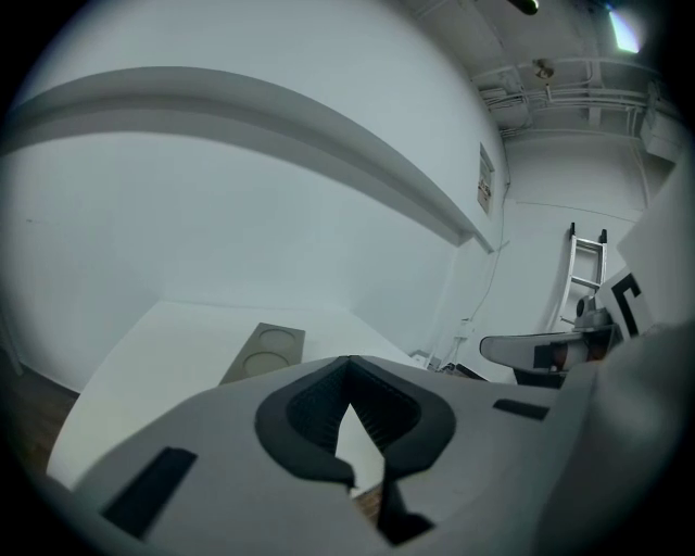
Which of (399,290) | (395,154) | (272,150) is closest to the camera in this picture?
(272,150)

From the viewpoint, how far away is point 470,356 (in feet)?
5.13

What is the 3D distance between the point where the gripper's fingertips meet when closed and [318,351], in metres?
0.37

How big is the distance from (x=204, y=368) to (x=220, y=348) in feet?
0.25

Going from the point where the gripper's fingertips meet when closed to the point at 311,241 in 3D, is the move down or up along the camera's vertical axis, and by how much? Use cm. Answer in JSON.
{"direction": "up", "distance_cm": 19.0}

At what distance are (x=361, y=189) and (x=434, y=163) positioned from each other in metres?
0.39

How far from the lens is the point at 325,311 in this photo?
0.72m

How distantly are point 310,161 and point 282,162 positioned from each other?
0.10 metres

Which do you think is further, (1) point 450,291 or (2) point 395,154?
(1) point 450,291

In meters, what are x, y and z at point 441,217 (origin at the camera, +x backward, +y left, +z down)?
(-0.981, -0.631, -0.404)

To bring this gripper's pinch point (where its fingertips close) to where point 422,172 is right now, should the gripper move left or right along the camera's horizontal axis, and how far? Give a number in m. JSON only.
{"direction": "right", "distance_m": 0.316}

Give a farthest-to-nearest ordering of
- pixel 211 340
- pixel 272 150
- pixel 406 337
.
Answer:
pixel 406 337 → pixel 272 150 → pixel 211 340

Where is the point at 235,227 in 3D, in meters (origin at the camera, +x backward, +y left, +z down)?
(-0.460, 0.365, -0.163)

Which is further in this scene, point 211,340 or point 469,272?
point 469,272

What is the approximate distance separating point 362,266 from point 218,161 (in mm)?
686

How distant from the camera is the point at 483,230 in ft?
3.69

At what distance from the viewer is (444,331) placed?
52.68 inches

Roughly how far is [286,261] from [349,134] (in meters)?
0.52

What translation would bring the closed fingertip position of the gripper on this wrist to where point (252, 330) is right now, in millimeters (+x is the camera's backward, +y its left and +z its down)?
(-321, 287, 103)

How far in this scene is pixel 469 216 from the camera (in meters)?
0.92

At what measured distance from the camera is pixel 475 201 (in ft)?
3.07

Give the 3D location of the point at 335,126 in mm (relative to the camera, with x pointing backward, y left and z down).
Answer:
(-441, 43, -516)

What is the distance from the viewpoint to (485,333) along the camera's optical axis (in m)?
1.47

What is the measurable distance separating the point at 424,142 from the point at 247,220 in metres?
0.79

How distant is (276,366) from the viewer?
0.848 feet

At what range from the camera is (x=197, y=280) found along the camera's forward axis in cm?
43.6

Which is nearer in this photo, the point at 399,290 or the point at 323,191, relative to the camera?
the point at 323,191
